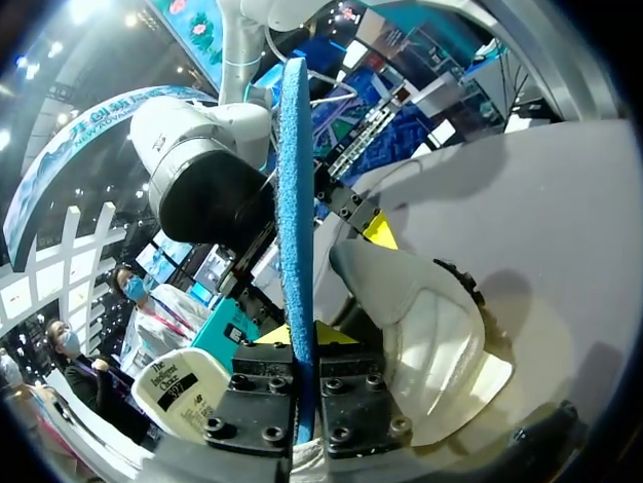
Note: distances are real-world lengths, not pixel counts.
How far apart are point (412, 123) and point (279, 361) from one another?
268.6cm

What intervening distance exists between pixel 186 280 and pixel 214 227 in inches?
274.55

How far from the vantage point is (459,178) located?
10.37 inches

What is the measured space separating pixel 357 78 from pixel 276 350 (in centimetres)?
273.7

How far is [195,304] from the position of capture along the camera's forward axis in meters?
1.091

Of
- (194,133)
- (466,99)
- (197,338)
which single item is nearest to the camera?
(194,133)

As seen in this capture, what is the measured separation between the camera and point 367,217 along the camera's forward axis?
0.139 m

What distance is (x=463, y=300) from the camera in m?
0.081

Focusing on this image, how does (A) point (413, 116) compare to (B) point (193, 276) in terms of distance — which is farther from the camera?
(B) point (193, 276)

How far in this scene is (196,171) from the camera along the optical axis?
0.099 meters

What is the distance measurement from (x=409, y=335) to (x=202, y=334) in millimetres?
427

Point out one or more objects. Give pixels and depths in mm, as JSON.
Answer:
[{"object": "insole", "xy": [295, 182], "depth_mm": 64}, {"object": "shoe", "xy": [426, 326], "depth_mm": 76}]

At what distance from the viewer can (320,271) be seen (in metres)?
0.514

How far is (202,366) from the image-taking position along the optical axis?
10.7cm

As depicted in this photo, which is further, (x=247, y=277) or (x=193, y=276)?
(x=193, y=276)

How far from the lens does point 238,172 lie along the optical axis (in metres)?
0.126

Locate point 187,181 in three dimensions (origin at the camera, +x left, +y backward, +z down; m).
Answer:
(0.072, -0.098, -0.033)

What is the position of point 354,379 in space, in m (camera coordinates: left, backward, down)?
(-0.012, -0.066, 0.049)
